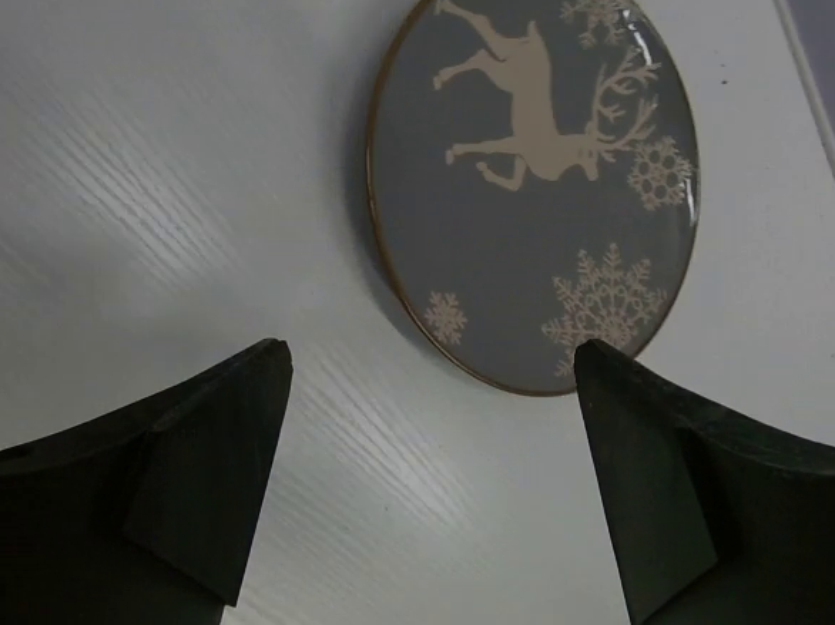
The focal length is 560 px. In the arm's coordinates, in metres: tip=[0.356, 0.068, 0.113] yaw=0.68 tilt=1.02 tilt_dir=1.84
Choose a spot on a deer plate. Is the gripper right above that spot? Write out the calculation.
Deer plate: pixel (533, 168)
Spot straight below the gripper: (313, 333)
Gap right in the picture ≈ 0.107 m
Gap up in the picture ≈ 0.077 m
Picture right, in the arm's axes = (cos(yaw), sin(yaw)) = (cos(0.68), sin(0.68)) = (0.778, 0.629)
Picture up, in the arm's axes = (-sin(yaw), cos(yaw)) = (-0.629, 0.778)
Move = gap right * picture right + gap up * picture up = 0.107 * (0.778, 0.629) + 0.077 * (-0.629, 0.778) = (0.035, 0.127) m
Target = tip + move = (0.356, 0.068) + (0.035, 0.127) = (0.391, 0.195) m
Length of the move = sqrt(0.035^2 + 0.127^2) = 0.132 m
Lined up (within 0.02 m)? 0.132 >= 0.02, so no
